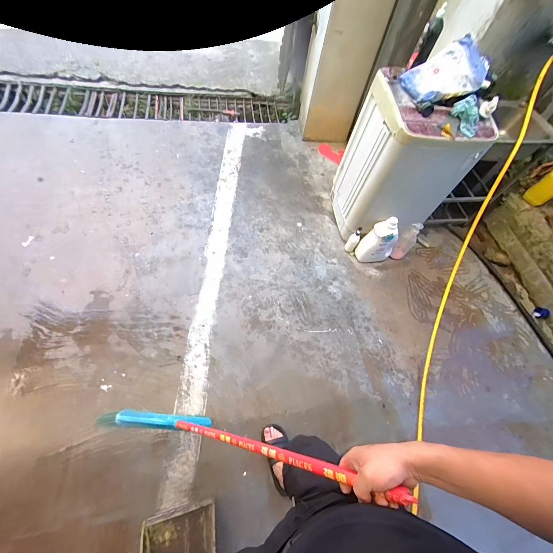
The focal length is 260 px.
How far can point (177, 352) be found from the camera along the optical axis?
137.6cm

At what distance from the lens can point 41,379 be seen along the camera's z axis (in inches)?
48.86

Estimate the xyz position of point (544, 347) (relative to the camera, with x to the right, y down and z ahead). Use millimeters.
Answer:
(1601, 422, 1579)

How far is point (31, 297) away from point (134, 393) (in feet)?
2.506

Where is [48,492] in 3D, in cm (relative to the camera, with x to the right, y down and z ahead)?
(-91.5, 86.5, 106.3)

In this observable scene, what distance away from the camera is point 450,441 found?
4.183 feet

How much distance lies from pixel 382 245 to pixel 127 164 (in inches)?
71.50

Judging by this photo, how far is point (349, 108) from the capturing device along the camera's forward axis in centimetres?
205.2

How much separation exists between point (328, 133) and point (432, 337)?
175.4 centimetres

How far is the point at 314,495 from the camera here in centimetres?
50.3

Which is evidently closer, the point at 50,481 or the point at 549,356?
the point at 50,481

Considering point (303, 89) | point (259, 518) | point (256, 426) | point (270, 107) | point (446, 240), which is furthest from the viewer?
point (270, 107)

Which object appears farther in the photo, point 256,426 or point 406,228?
point 406,228

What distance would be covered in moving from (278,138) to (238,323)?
1.633 metres

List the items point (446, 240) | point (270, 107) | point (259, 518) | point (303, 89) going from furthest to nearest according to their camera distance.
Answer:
point (270, 107) > point (303, 89) > point (446, 240) > point (259, 518)

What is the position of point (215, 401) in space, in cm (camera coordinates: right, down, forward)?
(-29.5, 60.8, 128.7)

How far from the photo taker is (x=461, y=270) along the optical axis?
71.86 inches

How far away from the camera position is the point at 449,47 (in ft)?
3.840

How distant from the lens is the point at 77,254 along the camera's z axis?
153.9 centimetres

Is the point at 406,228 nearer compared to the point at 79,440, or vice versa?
the point at 79,440

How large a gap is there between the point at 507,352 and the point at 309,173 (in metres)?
1.789

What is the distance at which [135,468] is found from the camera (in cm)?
112.6

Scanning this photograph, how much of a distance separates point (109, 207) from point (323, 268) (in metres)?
1.441
